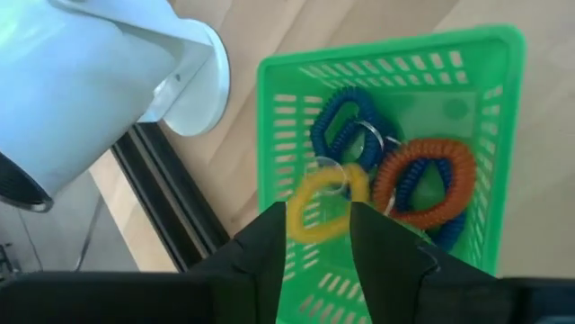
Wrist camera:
1. How far does point (92, 25) lie from the point of view of this shot?
0.163 m
2. Which is farther from the spot the photo was taken from, point (429, 45) or point (311, 167)?
point (311, 167)
3. I wonder if point (333, 22) is further away from the camera than the white mug at pixel (85, 76).
yep
4. Estimate the camera's range to point (59, 184).
0.160 m
5. What's the distance from my viewpoint to point (153, 150)?
0.298 m
